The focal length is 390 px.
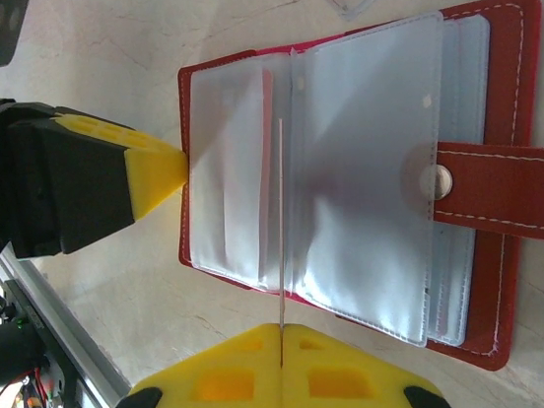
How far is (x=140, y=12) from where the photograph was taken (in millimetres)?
233

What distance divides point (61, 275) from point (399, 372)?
0.364 meters

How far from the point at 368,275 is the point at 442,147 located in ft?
0.152

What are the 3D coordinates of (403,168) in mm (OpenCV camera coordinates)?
(39, -11, 115)

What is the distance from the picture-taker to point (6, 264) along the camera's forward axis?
1.570ft

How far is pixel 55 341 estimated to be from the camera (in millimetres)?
380

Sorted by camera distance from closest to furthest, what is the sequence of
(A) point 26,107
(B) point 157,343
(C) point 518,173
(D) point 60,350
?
(C) point 518,173 → (A) point 26,107 → (B) point 157,343 → (D) point 60,350

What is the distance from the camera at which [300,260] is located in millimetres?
148

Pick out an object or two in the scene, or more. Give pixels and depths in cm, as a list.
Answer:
- open wallet (501, 32): 10.4 cm

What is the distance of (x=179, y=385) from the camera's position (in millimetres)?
65

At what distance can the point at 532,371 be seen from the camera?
10.8 cm

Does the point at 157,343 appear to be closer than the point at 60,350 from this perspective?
Yes

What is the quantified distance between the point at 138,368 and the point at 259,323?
135 millimetres

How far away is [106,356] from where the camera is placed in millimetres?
304

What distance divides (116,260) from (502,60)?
0.260 m

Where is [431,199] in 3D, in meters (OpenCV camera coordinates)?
(0.046, -0.001, 0.110)

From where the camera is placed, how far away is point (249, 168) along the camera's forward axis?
16.1 cm

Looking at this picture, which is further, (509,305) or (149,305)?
(149,305)
